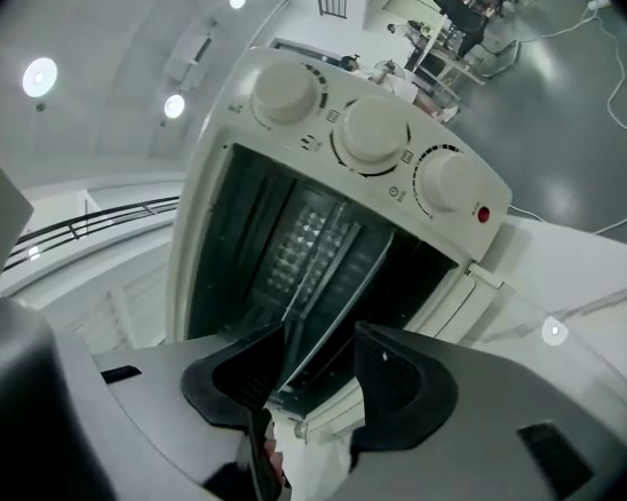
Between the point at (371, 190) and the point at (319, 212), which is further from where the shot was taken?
point at (319, 212)

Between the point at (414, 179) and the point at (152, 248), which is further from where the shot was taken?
point at (152, 248)

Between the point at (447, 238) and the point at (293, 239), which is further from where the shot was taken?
point at (293, 239)

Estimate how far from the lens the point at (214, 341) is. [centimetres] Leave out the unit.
7.4

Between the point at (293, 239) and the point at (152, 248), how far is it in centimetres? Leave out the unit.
211.5

